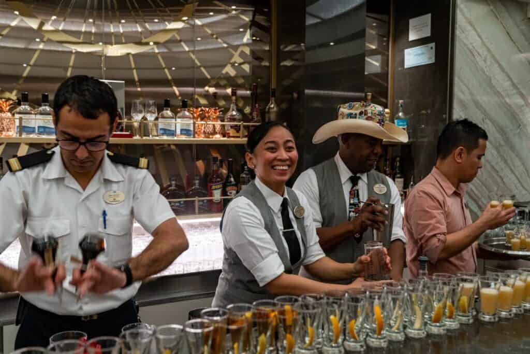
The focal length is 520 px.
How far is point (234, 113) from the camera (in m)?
4.070
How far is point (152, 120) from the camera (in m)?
3.793
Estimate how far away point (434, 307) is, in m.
1.833
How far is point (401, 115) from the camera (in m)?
4.703
